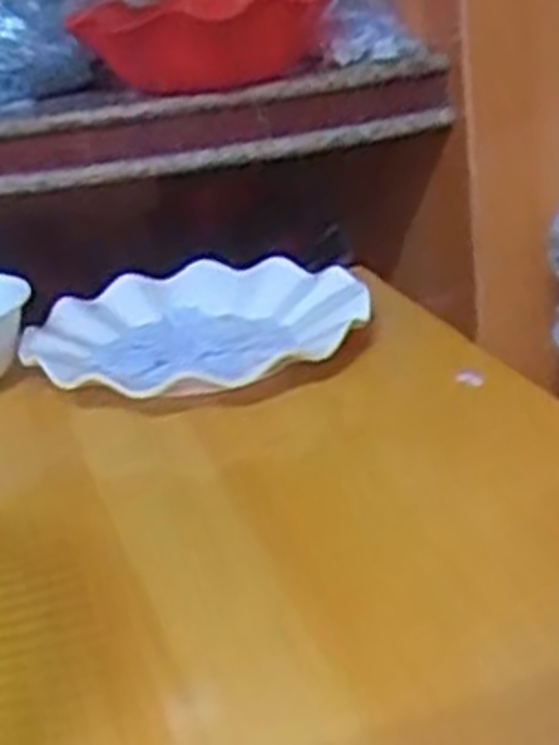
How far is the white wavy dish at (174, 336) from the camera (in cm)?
64.7
